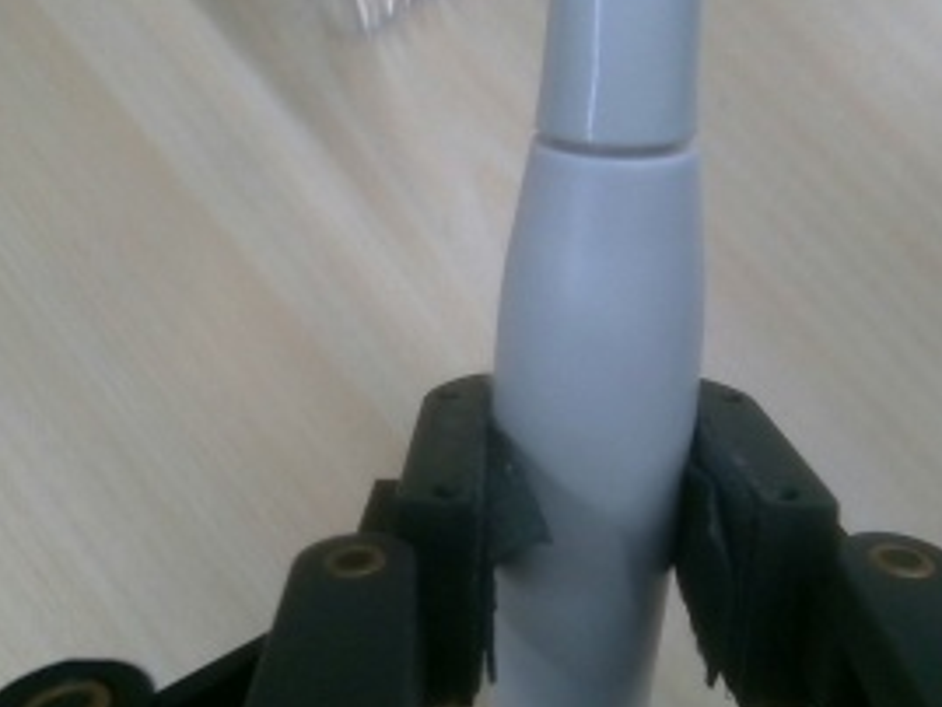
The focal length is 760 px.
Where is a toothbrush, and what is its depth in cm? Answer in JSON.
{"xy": [600, 288], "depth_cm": 7.7}
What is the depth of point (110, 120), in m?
0.223
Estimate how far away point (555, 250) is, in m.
0.078
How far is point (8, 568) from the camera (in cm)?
19.8
